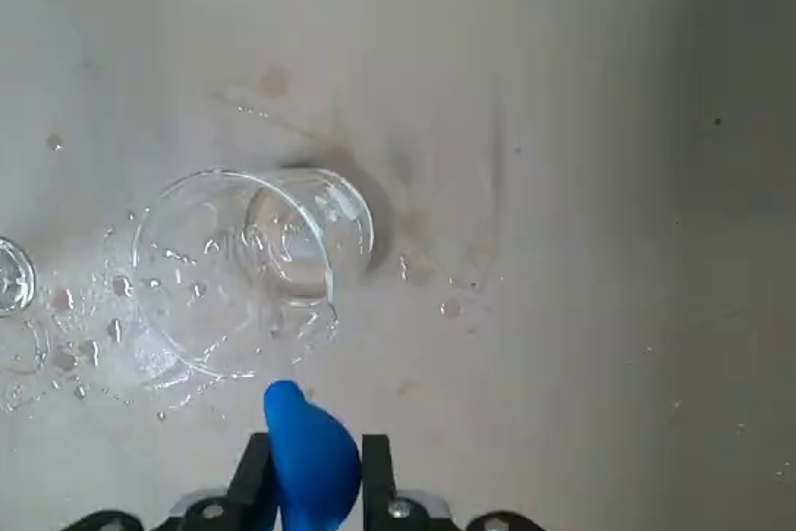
the pipette camera distance (centimeters): 13.6
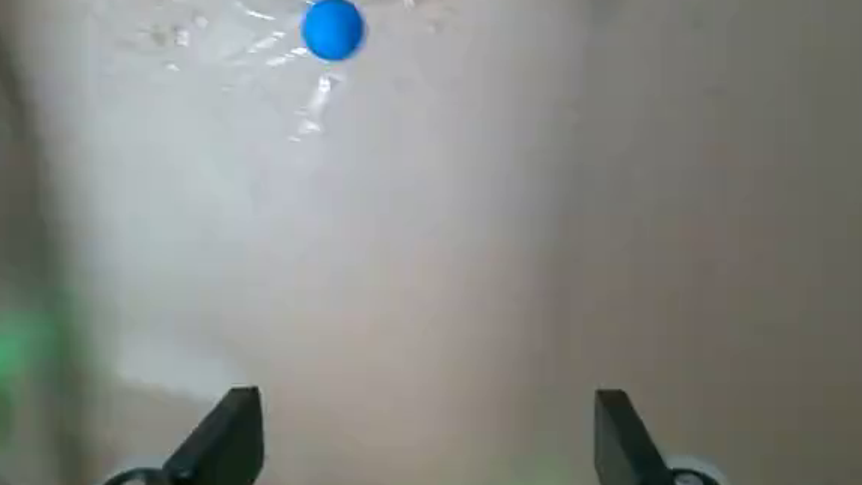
the blue bulb at <335, 30> camera distance (centimeters): 34.7
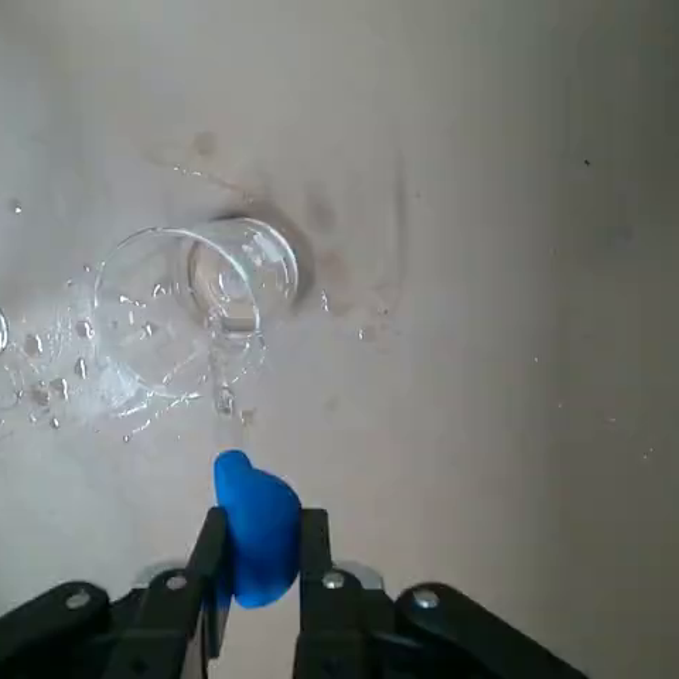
the pipette camera distance (centimeters): 13.6
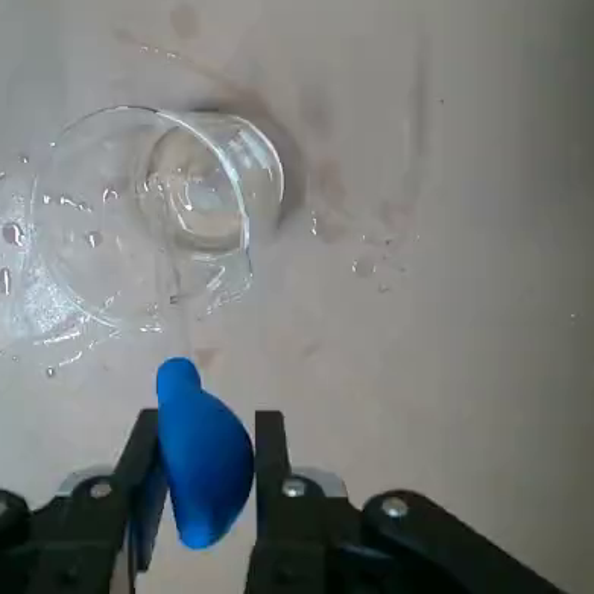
the pipette at <204, 454> camera distance (centimeters): 13.5
